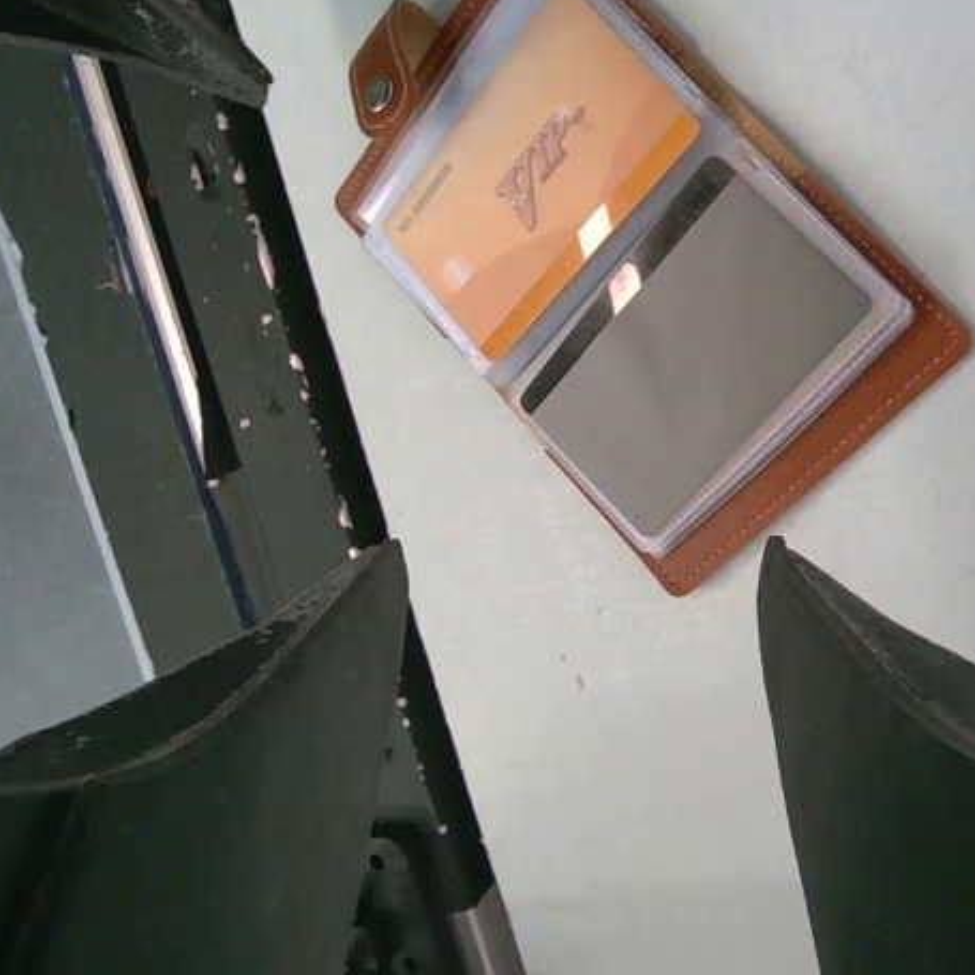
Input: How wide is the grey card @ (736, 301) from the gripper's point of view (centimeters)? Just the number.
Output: 5.3
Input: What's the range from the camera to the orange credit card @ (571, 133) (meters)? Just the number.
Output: 0.235
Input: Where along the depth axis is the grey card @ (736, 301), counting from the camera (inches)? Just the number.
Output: 8.9
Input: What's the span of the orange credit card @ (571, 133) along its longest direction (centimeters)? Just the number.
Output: 8.4
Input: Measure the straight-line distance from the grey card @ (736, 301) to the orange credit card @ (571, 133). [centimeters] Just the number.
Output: 6.1
